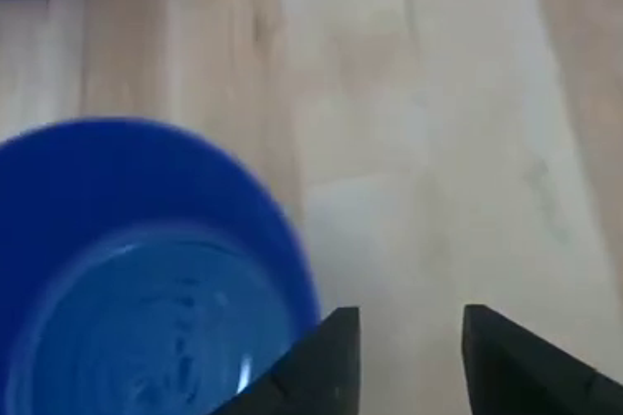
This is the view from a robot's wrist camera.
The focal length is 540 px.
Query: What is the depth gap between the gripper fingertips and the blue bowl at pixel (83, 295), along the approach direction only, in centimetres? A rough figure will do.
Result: About 6 cm
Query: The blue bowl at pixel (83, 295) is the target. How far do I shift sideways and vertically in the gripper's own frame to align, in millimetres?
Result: 103 mm to the left, 21 mm down
